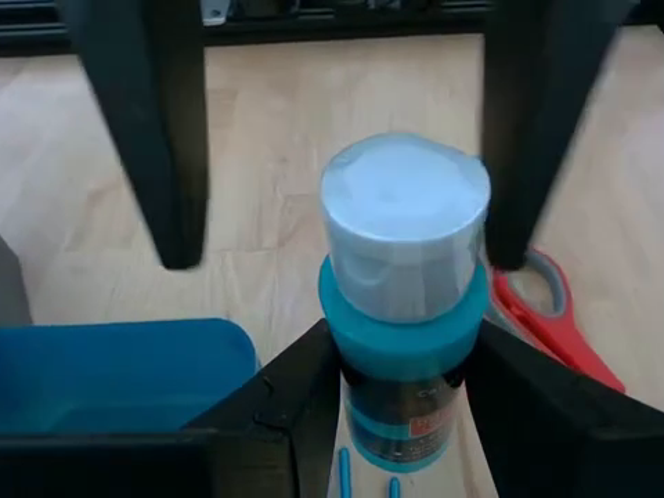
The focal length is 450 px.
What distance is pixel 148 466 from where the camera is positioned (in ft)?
0.119

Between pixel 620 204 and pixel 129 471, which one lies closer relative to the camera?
pixel 129 471

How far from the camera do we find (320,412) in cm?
7.7

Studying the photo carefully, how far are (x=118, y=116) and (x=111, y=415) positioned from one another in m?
0.197

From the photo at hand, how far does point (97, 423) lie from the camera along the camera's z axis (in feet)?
0.715

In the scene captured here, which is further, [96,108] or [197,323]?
[96,108]

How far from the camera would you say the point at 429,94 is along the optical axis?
35.4 cm

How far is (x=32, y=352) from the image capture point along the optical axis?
0.188 meters

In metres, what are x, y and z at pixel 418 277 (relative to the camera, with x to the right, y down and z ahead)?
(0.013, 0.004, 0.065)

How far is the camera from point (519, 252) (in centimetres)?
7.2

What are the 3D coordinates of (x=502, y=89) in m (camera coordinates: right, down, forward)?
(0.030, -0.028, 0.077)

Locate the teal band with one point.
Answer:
[403,339]

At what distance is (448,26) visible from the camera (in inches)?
15.68

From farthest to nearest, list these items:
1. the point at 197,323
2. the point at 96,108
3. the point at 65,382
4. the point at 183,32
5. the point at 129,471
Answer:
the point at 96,108 > the point at 65,382 > the point at 197,323 > the point at 183,32 > the point at 129,471

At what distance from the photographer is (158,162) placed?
69 mm

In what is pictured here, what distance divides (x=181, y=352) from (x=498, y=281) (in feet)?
0.535

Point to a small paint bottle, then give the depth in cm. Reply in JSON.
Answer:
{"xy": [404, 242], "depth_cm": 6.0}

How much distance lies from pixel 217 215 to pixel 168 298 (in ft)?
0.211
